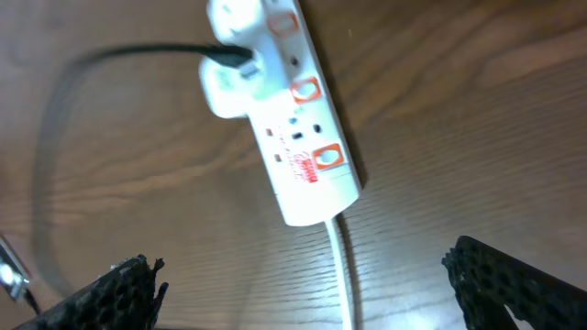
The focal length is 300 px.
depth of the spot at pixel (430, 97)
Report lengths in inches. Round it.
9 inches

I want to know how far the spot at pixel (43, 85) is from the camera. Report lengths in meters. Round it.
0.39 meters

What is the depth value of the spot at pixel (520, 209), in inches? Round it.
8 inches

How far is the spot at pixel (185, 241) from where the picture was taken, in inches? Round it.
13 inches

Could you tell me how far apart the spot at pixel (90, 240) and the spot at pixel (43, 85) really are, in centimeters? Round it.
22 centimeters

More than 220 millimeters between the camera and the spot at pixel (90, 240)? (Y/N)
Y

